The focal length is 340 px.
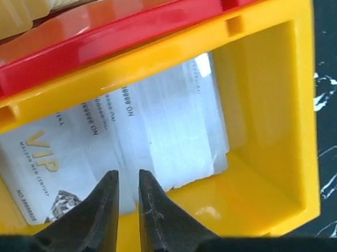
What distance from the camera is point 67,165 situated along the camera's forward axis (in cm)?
18.8

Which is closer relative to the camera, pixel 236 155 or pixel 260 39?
pixel 260 39

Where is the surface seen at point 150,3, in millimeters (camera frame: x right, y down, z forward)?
(-7, -47, 132)

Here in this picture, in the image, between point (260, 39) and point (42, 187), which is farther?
point (42, 187)

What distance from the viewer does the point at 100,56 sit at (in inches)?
4.67

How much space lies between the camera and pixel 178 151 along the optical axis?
0.212m

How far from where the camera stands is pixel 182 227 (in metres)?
0.085

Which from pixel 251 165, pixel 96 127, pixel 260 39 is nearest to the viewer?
pixel 260 39

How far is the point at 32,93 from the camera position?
11.1 cm

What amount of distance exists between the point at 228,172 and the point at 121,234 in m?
0.078

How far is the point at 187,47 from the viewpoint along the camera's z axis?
128 mm

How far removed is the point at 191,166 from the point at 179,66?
6.6 cm

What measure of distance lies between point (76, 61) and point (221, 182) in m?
0.135

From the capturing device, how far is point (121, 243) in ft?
0.626

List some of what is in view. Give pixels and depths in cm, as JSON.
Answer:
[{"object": "yellow bin", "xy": [271, 96], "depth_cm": 17.2}]

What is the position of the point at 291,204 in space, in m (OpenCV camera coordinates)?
(0.065, 0.042, 0.189)

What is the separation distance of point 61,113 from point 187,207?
9.3cm

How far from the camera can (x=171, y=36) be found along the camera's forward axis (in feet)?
0.416
